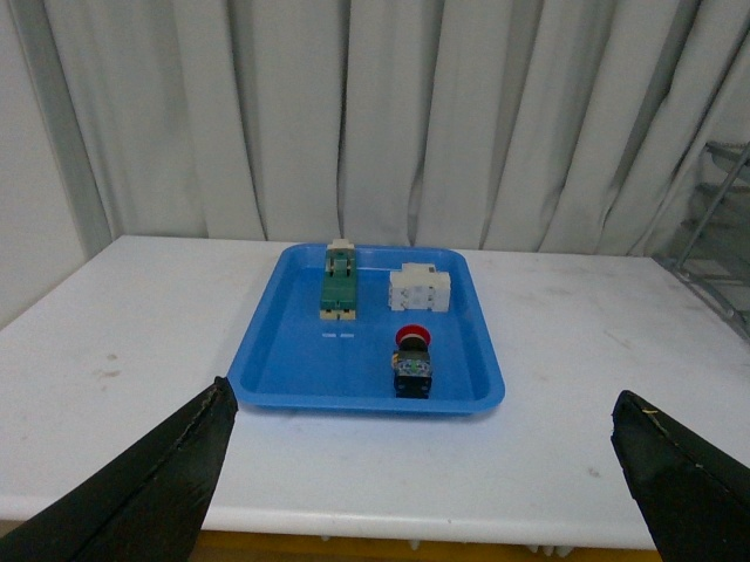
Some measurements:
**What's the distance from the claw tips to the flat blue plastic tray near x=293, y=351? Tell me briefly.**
0.442 m, roughly.

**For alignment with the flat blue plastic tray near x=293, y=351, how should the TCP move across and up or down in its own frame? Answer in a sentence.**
Move 0.100 m to the left and 0.258 m down.

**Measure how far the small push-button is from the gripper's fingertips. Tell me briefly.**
0.364 m away.

